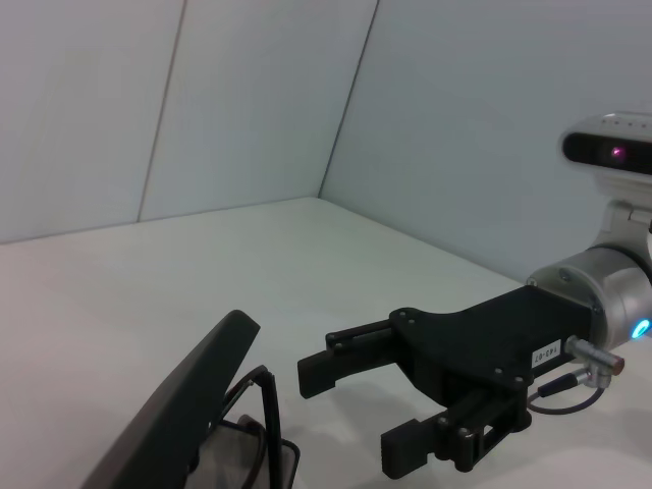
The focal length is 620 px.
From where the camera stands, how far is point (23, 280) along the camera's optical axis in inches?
16.96

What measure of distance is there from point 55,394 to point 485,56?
0.675 m

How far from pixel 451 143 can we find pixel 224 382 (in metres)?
0.665

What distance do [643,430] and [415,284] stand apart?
0.260 meters

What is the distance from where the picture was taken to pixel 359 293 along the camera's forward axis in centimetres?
60.8

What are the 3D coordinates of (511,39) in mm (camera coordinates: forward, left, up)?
(789, -243, 263)

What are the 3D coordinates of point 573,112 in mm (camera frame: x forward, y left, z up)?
(775, -314, 168)

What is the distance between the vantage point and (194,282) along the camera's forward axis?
0.514 m

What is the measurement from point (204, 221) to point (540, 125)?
1.454ft

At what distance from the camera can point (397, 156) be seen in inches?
34.55

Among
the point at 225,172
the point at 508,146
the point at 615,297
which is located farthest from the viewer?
the point at 508,146

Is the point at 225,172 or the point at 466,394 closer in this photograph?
the point at 466,394

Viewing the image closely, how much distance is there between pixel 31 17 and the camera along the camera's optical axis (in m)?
0.411

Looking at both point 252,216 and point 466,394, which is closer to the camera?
point 466,394

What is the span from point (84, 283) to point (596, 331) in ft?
1.116

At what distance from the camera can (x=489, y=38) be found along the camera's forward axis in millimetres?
800

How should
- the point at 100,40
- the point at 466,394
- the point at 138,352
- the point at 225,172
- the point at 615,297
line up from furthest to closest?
1. the point at 225,172
2. the point at 100,40
3. the point at 138,352
4. the point at 615,297
5. the point at 466,394

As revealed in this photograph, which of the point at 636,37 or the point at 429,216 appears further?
the point at 429,216

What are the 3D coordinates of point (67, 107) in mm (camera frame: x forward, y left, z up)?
(466, 187, 105)

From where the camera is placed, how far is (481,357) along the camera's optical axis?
0.287 m

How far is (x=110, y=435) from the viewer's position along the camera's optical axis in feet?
1.034

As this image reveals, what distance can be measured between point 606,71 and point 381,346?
590mm

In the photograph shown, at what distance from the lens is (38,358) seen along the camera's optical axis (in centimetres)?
35.6
